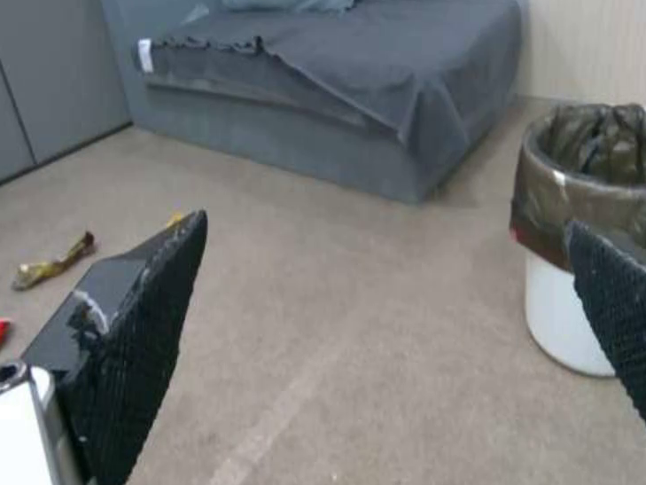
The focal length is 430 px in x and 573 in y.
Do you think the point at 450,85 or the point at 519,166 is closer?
the point at 519,166

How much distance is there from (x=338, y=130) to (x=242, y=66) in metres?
0.334

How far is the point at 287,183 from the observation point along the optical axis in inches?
52.21

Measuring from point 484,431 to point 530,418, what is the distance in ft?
0.232

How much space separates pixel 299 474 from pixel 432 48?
784 millimetres

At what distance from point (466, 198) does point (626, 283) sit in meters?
1.074

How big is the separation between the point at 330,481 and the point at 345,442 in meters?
0.053

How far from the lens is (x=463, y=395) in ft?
2.224

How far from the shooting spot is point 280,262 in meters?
1.020

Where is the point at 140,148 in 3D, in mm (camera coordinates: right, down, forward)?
(-719, -279, 1750)

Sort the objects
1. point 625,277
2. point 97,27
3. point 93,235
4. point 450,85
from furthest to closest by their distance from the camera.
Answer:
point 97,27 > point 93,235 > point 450,85 > point 625,277

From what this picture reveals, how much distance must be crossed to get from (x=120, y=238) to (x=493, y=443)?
1.026m

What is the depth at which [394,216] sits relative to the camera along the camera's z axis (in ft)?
3.611

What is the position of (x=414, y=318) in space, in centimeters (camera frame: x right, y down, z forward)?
(17.4, 10.8, 82.1)

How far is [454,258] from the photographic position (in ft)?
3.083

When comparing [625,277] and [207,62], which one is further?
[207,62]

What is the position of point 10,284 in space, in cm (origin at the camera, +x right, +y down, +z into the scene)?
(-79.5, 7.9, 113.7)

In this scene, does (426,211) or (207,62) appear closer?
(426,211)

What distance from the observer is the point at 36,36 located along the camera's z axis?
5.502 ft

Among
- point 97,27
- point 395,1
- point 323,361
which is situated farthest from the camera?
point 97,27

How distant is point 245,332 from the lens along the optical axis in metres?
0.857

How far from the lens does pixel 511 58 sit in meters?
1.300

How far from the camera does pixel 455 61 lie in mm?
1019
